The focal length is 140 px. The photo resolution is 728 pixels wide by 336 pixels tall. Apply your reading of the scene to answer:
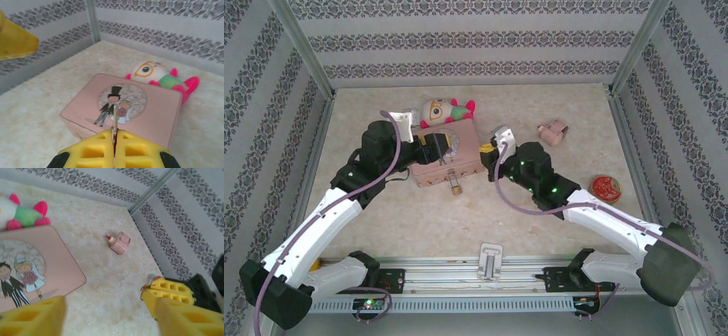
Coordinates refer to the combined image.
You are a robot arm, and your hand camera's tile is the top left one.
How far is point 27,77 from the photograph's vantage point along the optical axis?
65.1cm

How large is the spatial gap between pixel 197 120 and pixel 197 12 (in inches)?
13.45

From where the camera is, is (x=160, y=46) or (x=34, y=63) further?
(x=34, y=63)

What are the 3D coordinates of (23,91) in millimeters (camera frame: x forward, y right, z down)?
(537, -348, 25)

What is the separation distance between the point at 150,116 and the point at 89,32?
678mm

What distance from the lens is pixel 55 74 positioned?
0.600m

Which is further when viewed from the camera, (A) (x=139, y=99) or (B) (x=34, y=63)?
(B) (x=34, y=63)

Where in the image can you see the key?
[115, 117]

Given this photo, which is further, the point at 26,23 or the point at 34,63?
the point at 34,63

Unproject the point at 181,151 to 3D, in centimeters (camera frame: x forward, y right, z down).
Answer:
(30.7, 15.6, 14.9)

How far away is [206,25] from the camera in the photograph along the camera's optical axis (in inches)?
17.29

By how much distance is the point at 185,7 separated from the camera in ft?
1.490

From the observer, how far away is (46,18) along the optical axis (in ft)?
2.010

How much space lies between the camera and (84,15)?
29.23 inches

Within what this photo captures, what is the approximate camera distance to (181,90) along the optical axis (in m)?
0.336

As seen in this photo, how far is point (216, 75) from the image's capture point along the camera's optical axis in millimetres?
474

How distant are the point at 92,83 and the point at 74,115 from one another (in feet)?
0.365

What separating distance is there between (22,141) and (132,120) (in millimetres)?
313
